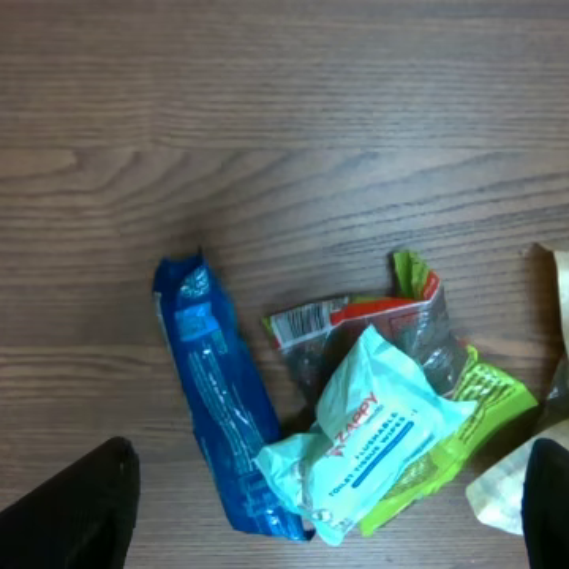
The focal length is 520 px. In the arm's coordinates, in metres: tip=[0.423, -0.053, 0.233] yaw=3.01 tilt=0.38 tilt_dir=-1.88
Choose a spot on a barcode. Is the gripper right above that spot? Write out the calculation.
Barcode: pixel (299, 324)
Where the gripper would land: (297, 310)
Error right in the picture: about 0.001 m
Error up in the picture: about -0.009 m
Picture right, in the arm's axes = (cos(yaw), sin(yaw)) = (cos(3.01), sin(3.01)) = (-0.991, 0.131)
Picture up, in the arm's axes = (-sin(yaw), cos(yaw)) = (-0.131, -0.991)
Move = error right * picture right + error up * picture up = 0.001 * (-0.991, 0.131) + (-0.009) * (-0.131, -0.991) = (0.000, 0.009) m
Target = tip + move = (0.423, -0.053) + (0.000, 0.009) = (0.423, -0.044) m
Length of the move = sqrt(0.000^2 + 0.009^2) = 0.009 m
Lined up (within 0.02 m)? 0.009 < 0.02, so yes
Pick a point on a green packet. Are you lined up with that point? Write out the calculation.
Green packet: pixel (486, 386)
Where the gripper would land: (297, 310)
Error right in the picture: about 0.122 m
Error up in the picture: about -0.050 m
Picture right, in the arm's axes = (cos(yaw), sin(yaw)) = (cos(3.01), sin(3.01)) = (-0.991, 0.131)
Picture up, in the arm's axes = (-sin(yaw), cos(yaw)) = (-0.131, -0.991)
Move = error right * picture right + error up * picture up = 0.122 * (-0.991, 0.131) + (-0.050) * (-0.131, -0.991) = (-0.114, 0.066) m
Target = tip + move = (0.423, -0.053) + (-0.114, 0.066) = (0.309, 0.013) m
Length of the move = sqrt((-0.114)^2 + 0.066^2) = 0.132 m
Lined up (within 0.02 m)? 0.132 >= 0.02, so no
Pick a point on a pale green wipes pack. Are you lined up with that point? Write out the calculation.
Pale green wipes pack: pixel (334, 467)
Where the gripper would land: (297, 310)
Error right in the picture: about 0.019 m
Error up in the picture: about -0.078 m
Picture right, in the arm's axes = (cos(yaw), sin(yaw)) = (cos(3.01), sin(3.01)) = (-0.991, 0.131)
Picture up, in the arm's axes = (-sin(yaw), cos(yaw)) = (-0.131, -0.991)
Move = error right * picture right + error up * picture up = 0.019 * (-0.991, 0.131) + (-0.078) * (-0.131, -0.991) = (-0.009, 0.080) m
Target = tip + move = (0.423, -0.053) + (-0.009, 0.080) = (0.414, 0.027) m
Length of the move = sqrt((-0.009)^2 + 0.080^2) = 0.081 m
Lined up (within 0.02 m)? 0.081 >= 0.02, so no
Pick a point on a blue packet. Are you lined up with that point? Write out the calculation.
Blue packet: pixel (236, 425)
Where the gripper would land: (297, 310)
Error right in the picture: about -0.036 m
Error up in the picture: about -0.067 m
Picture right, in the arm's axes = (cos(yaw), sin(yaw)) = (cos(3.01), sin(3.01)) = (-0.991, 0.131)
Picture up, in the arm's axes = (-sin(yaw), cos(yaw)) = (-0.131, -0.991)
Move = error right * picture right + error up * picture up = -0.036 * (-0.991, 0.131) + (-0.067) * (-0.131, -0.991) = (0.044, 0.062) m
Target = tip + move = (0.423, -0.053) + (0.044, 0.062) = (0.467, 0.009) m
Length of the move = sqrt(0.044^2 + 0.062^2) = 0.076 m
Lined up (within 0.02 m)? 0.076 >= 0.02, so no
